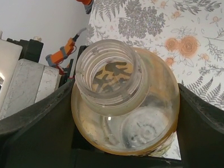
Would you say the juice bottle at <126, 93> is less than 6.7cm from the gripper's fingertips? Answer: Yes
